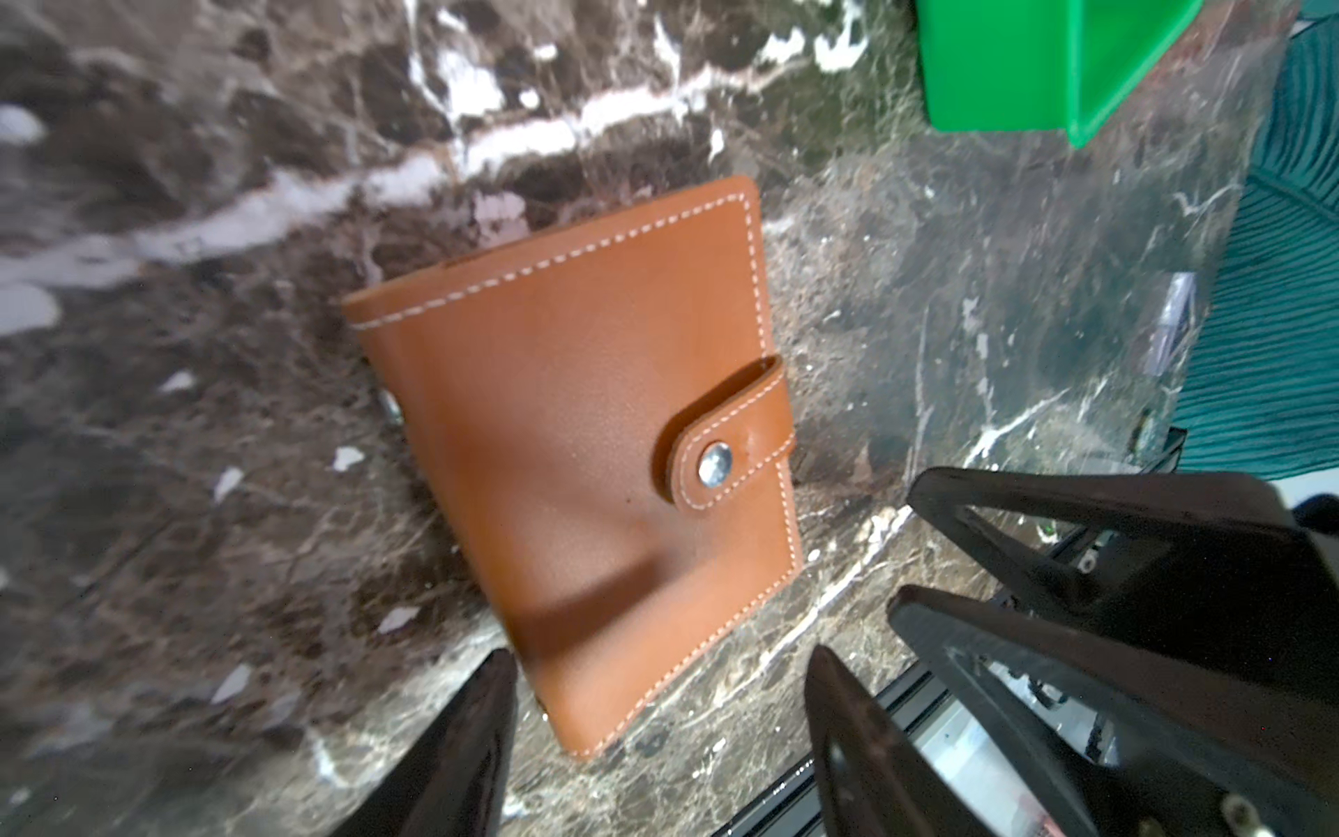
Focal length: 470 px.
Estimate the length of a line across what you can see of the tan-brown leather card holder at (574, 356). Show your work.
Physical span ≈ 7.6 cm
Opposite edges: (456, 534), (784, 374)
Apparent span = √((784 - 456)² + (534 - 374)²) = 365 px
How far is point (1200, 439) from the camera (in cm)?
51.1
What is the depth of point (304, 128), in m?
0.071
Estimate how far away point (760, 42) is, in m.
0.110
